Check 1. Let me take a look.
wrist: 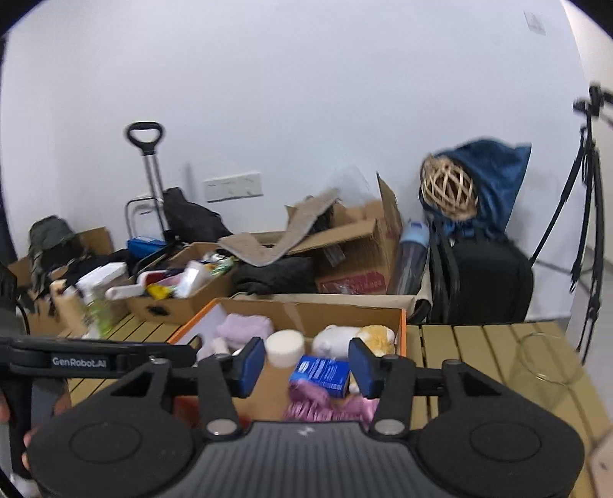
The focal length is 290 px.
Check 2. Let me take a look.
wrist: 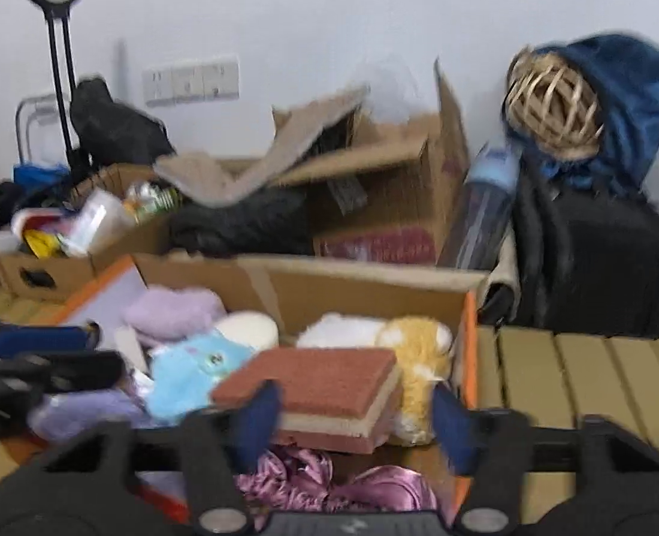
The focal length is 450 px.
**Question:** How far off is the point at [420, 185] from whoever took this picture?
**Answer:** 556 millimeters.

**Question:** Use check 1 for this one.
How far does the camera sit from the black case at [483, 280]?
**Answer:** 595 millimeters.

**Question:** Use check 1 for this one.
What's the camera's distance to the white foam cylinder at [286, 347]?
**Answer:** 416 millimeters.

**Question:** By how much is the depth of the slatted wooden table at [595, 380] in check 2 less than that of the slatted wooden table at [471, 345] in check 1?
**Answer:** 68 millimeters.

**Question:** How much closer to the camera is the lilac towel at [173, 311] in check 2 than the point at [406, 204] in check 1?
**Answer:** 557 millimeters.

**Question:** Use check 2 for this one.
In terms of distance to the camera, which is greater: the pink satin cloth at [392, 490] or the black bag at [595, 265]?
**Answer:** The black bag.

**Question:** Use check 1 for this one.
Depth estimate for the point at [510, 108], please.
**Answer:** 682 millimeters.

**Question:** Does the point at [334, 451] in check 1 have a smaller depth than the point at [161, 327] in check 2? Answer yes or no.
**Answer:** Yes.

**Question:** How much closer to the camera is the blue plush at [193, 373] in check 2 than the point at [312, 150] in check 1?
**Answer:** 637 millimeters.

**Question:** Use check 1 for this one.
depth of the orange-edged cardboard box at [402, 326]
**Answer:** 364 millimeters.

